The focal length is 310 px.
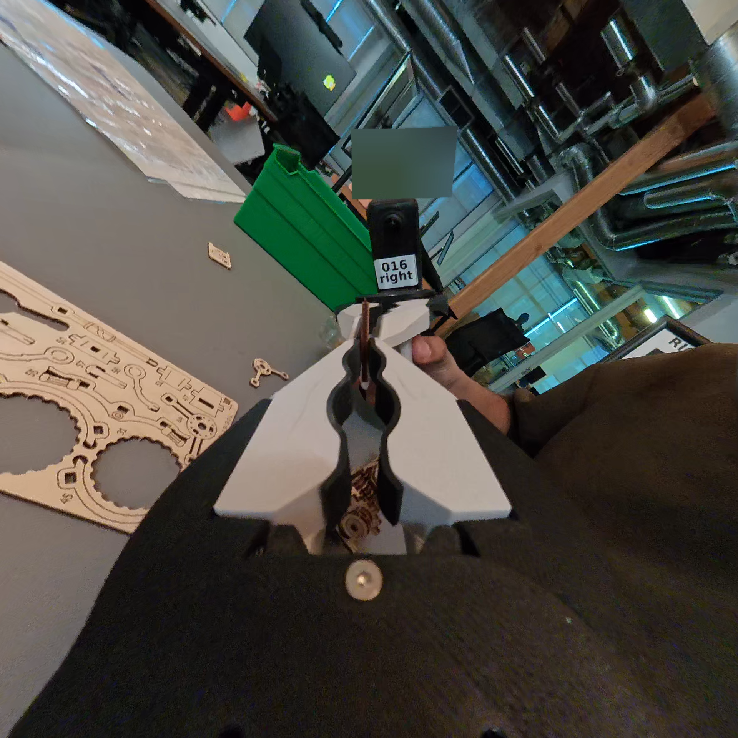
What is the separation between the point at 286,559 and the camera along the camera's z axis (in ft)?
0.17

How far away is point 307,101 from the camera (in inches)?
99.96

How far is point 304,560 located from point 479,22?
5.19 meters

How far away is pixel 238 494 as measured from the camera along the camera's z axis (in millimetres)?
67

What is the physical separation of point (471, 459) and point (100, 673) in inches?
2.88

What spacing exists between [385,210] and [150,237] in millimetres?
191

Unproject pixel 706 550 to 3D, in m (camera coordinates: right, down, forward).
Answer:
(0.218, 0.117, 0.200)

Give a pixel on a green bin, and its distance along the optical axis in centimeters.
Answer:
(303, 223), 39.1 centimeters

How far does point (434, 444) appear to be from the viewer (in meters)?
0.08

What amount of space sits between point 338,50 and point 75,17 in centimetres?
363.0

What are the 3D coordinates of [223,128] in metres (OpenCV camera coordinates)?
(-1.248, -2.072, 2.664)

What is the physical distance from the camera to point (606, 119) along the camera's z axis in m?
2.67

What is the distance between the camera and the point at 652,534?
0.22 meters

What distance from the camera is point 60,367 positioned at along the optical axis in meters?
0.14

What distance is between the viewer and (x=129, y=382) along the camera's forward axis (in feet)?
0.51

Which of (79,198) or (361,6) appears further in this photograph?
(361,6)

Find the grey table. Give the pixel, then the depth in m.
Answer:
[120,239], 0.218 m

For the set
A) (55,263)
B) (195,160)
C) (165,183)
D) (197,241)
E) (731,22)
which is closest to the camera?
(55,263)

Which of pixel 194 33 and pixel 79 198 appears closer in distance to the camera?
pixel 79 198
